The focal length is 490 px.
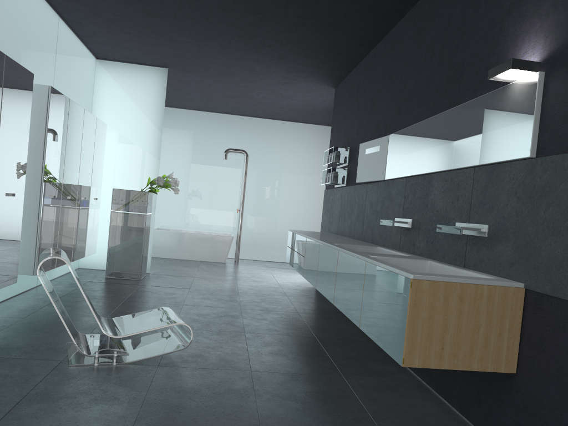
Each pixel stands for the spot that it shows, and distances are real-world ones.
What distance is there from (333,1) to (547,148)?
3469mm

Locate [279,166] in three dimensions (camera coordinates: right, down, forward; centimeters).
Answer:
(-11, -154, 1311)

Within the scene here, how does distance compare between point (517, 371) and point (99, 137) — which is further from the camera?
point (99, 137)

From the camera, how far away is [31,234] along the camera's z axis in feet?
18.8

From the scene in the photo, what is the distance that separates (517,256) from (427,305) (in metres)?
0.70

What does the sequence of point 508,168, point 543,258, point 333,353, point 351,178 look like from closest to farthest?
1. point 543,258
2. point 508,168
3. point 333,353
4. point 351,178

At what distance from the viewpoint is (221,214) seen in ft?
42.6

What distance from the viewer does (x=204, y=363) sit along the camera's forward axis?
14.1ft

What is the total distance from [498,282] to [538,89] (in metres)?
1.22

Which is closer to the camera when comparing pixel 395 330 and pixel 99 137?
pixel 395 330

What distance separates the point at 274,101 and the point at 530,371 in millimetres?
8953

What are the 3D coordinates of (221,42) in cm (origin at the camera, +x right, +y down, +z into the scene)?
(-94, -269, 732)

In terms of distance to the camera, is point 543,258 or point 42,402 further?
point 42,402

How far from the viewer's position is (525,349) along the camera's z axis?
2.98 m

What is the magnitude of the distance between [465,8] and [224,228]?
953 centimetres

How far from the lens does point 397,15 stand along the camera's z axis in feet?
18.8

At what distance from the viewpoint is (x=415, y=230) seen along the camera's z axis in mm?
4797

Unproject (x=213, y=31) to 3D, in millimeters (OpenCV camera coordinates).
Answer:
(-978, -2682, 6855)

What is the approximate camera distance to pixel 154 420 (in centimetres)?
310

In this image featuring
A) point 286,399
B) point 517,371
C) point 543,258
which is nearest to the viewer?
point 543,258

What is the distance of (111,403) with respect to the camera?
328 cm

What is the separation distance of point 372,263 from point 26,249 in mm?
4184

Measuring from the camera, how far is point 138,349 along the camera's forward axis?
4.37m
